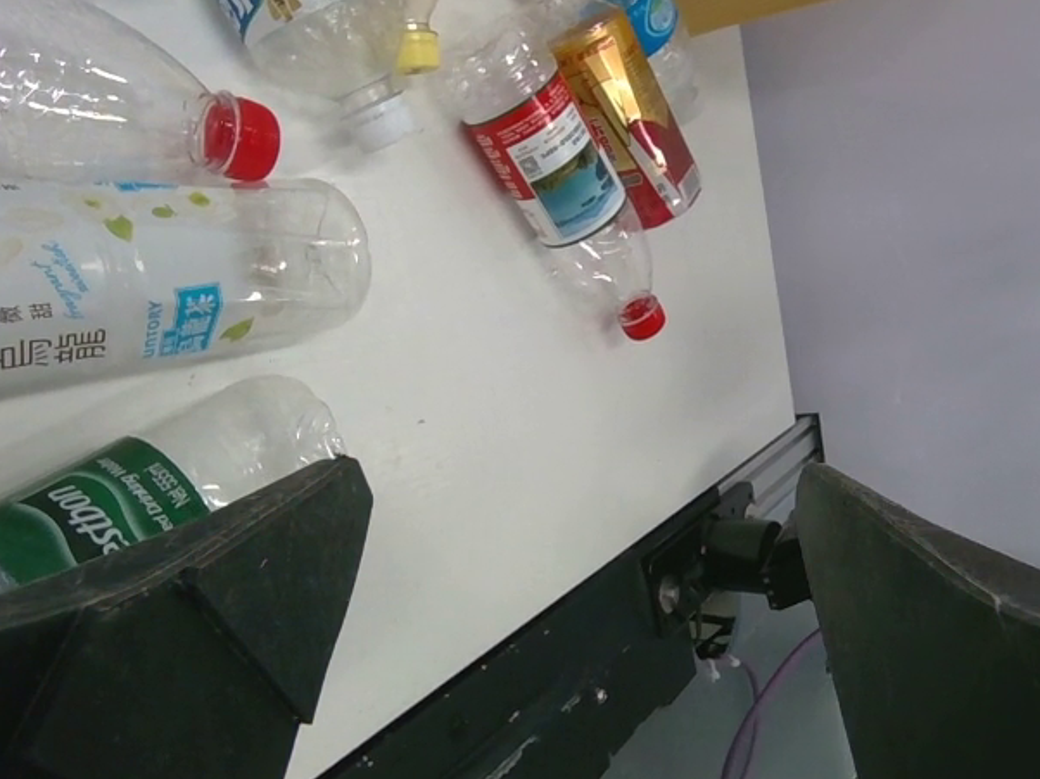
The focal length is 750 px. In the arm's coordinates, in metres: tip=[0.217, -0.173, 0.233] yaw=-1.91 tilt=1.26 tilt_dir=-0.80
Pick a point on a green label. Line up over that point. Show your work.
Green label: at (121, 496)
Going straight down, the gripper lands at: (175, 477)
Error right in the image ≈ -0.016 m
Error up in the image ≈ -0.007 m
Image right, in the arm's axes = (cos(yaw), sin(yaw)) = (cos(-1.91), sin(-1.91)) = (-0.333, -0.943)
Image up, in the arm's axes = (-sin(yaw), cos(yaw)) = (0.943, -0.333)
Move = error right × image right + error up × image up = -0.016 × (-0.333, -0.943) + (-0.007) × (0.943, -0.333) = (-0.001, 0.017) m
Target = tip + move = (0.217, -0.173) + (-0.001, 0.017) = (0.216, -0.156) m
Length of the move = √((-0.001)² + 0.017²) = 0.017 m
Already lined up (within 0.02 m)? 0.017 < 0.02, so yes
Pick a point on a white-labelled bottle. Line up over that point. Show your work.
White-labelled bottle: at (45, 284)
Going straight down, the gripper lands at: (175, 477)
Error right in the image ≈ -0.044 m
Error up in the image ≈ 0.056 m
Image right, in the arm's axes = (cos(yaw), sin(yaw)) = (cos(-1.91), sin(-1.91)) = (-0.333, -0.943)
Image up, in the arm's axes = (-sin(yaw), cos(yaw)) = (0.943, -0.333)
Move = error right × image right + error up × image up = -0.044 × (-0.333, -0.943) + 0.056 × (0.943, -0.333) = (0.067, 0.023) m
Target = tip + move = (0.217, -0.173) + (0.067, 0.023) = (0.284, -0.150) m
Length of the move = √(0.067² + 0.023²) = 0.071 m
Already lined up (within 0.02 m)? 0.071 ≥ 0.02, so no
